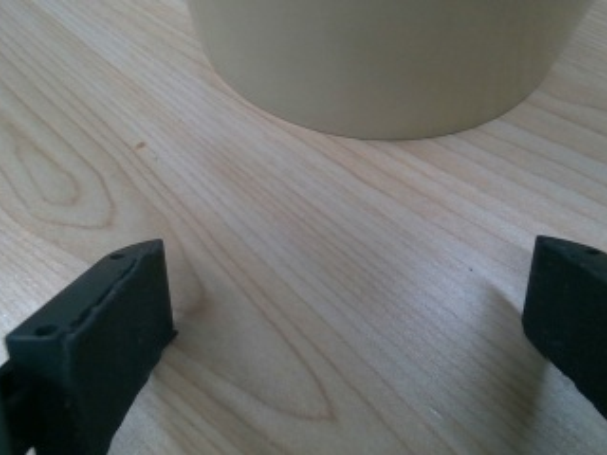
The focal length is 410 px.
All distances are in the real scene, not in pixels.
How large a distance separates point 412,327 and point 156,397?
6.1 cm

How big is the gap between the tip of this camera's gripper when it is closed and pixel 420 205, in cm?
2.5

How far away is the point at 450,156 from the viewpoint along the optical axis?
123mm

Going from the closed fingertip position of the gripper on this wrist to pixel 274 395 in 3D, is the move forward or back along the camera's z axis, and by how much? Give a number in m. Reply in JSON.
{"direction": "back", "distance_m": 0.020}

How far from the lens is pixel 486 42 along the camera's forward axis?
10.1cm

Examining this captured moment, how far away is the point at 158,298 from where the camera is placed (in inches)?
3.11

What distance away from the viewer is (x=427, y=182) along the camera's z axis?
118 millimetres

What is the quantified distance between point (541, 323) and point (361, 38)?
0.245ft

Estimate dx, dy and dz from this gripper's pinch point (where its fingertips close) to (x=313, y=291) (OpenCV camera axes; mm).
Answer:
(-9, 9, -9)

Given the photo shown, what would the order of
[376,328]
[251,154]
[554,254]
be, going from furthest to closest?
[251,154] > [376,328] > [554,254]

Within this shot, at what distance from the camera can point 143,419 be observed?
0.296ft

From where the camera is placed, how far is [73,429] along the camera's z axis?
0.05 meters

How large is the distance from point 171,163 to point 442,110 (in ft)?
0.26

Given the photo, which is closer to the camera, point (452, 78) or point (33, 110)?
point (452, 78)

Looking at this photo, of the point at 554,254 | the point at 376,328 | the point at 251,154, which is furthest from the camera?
the point at 251,154

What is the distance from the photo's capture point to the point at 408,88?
0.358 ft

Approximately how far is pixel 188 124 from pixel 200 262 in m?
0.05

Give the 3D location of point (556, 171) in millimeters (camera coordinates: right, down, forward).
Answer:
(75, -17, 119)

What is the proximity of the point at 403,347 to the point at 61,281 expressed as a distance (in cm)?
8.7

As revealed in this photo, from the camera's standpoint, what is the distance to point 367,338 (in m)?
0.10

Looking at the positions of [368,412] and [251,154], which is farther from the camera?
[251,154]

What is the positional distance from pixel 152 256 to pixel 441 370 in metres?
0.07

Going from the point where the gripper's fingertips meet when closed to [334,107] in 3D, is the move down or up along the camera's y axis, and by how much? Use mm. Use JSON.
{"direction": "up", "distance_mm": 41}

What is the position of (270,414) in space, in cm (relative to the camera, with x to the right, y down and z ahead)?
(-0.7, 4.1, 9.0)

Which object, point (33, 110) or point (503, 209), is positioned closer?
point (503, 209)

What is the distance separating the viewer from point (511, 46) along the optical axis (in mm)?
105

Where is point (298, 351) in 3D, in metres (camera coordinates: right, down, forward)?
(-0.001, 0.029, 0.097)
